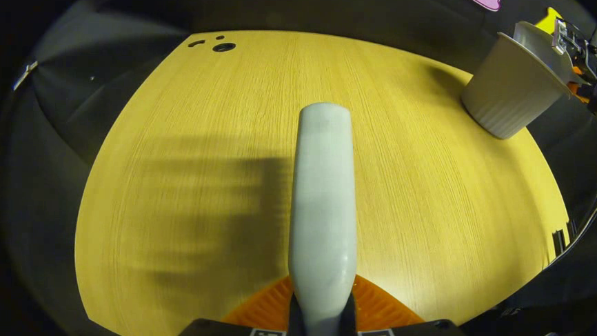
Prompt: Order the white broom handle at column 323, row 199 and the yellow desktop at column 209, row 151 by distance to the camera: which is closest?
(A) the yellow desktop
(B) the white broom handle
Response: B

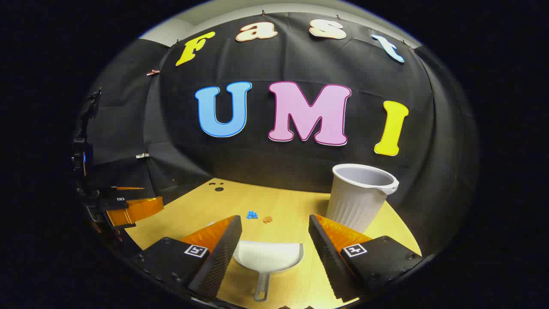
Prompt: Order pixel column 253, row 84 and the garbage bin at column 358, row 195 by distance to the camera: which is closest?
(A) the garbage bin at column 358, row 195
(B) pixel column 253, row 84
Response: A

